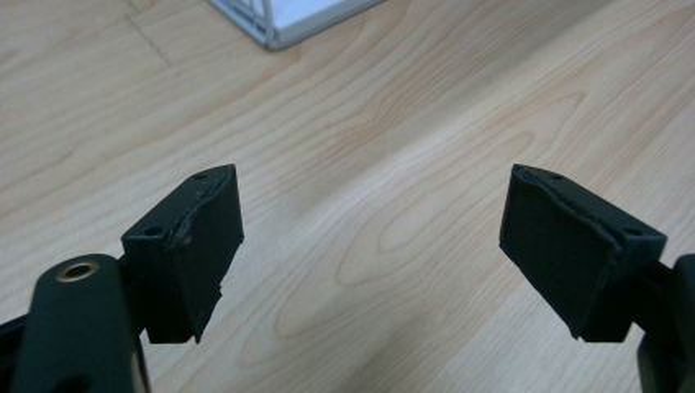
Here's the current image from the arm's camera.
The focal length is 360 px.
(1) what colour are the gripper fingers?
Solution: black
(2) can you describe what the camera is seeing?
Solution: two dark gripper fingers are spread apart over a light surface with a wood grain pattern. at the top edge there's the corner of a pale object, mostly cut off by the frame. the space between the fingers is empty.
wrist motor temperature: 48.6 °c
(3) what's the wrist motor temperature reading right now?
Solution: 48.6 °c
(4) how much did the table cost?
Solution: can't tell from a photo
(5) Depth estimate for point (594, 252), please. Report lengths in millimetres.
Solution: 72 mm
